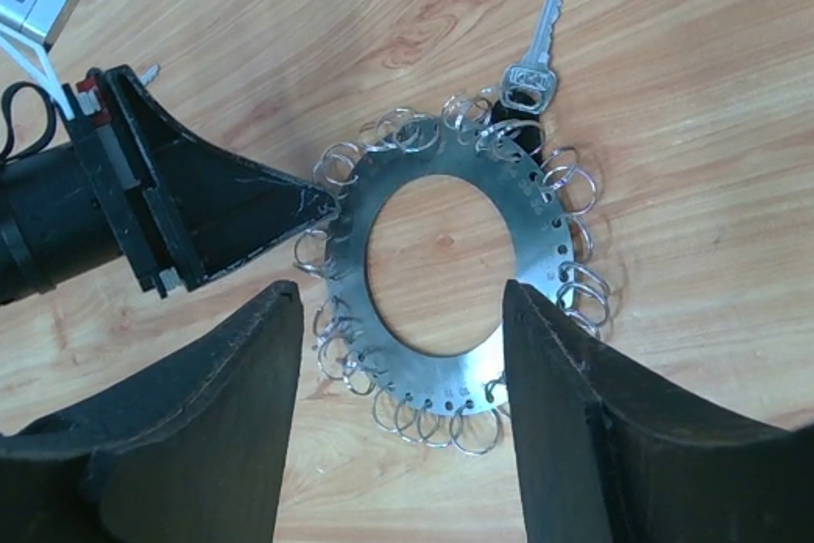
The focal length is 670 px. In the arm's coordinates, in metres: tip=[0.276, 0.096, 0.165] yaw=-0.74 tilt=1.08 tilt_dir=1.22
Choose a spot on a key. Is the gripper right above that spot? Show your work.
Key: at (530, 78)
Spot straight below the gripper: (610, 280)
Gap right in the picture ≈ -0.030 m
Gap up in the picture ≈ 0.088 m
Picture right, in the arm's axes = (cos(yaw), sin(yaw)) = (cos(-0.74), sin(-0.74)) = (0.738, -0.674)
Picture up, in the arm's axes = (-sin(yaw), cos(yaw)) = (0.674, 0.738)
Move = gap right × picture right + gap up × picture up = -0.030 × (0.738, -0.674) + 0.088 × (0.674, 0.738) = (0.037, 0.085) m
Target = tip + move = (0.276, 0.096) + (0.037, 0.085) = (0.313, 0.181) m
Length of the move = √(0.037² + 0.085²) = 0.093 m
Lined up (within 0.02 m)? 0.093 ≥ 0.02, so no
